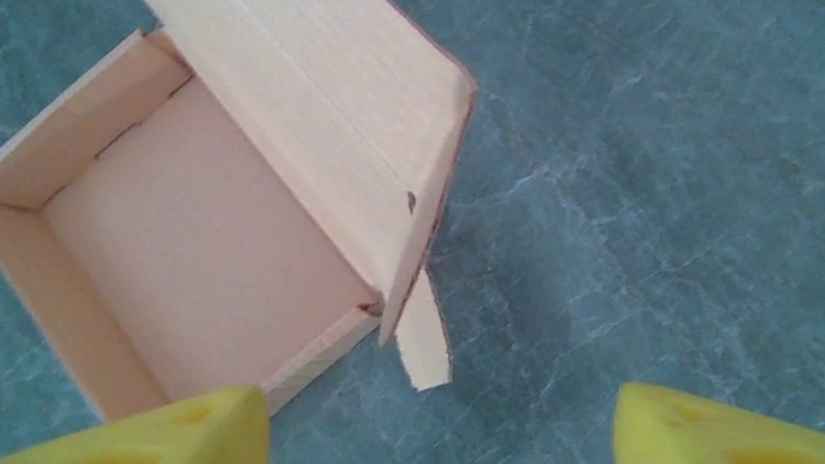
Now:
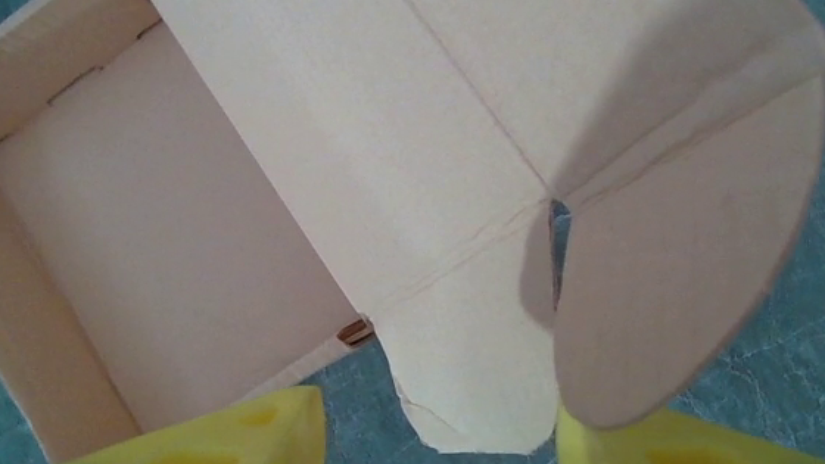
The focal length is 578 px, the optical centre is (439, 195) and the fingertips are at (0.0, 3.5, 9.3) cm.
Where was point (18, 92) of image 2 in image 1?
[70, 146]
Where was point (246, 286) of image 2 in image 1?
[267, 282]
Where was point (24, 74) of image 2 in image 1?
[74, 129]
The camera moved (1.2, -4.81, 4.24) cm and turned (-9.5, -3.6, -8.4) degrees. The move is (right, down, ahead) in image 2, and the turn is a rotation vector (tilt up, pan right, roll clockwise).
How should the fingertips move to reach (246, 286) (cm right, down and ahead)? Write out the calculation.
Match in image 1: (267, 282)
Lens distortion: small
With the camera's turn undone = (267, 282) rotated by (9.5, 3.6, 8.4) degrees = (303, 162)
Shift in y = 162 - 286 = -124 px
Pixels from centre = 162 - 195 = -33 px
Depth = (focal length * move down - pixels from centre * move ahead) / shift = (578 * (-4.81) - (-33) * 4.24) / (-124) = (-2780.18 - (-139.92)) / (-124) = -2640.26 / (-124) = 21.3 cm
Right of the camera = (x - centre x) * depth / focal length = (246 - 439) * 21.3 / 578 = -7.1 cm
Down from the camera = (y - centre y) * depth / focal length = (286 - 195) * 21.3 / 578 = 3.4 cm
From the fingertips = (right, down, depth) - fingertips = (-7.1, 3.4, 21.3) - (0.0, 3.5, 9.3) = (-7.1, -0.1, 12.0) cm
Between the fingers? no
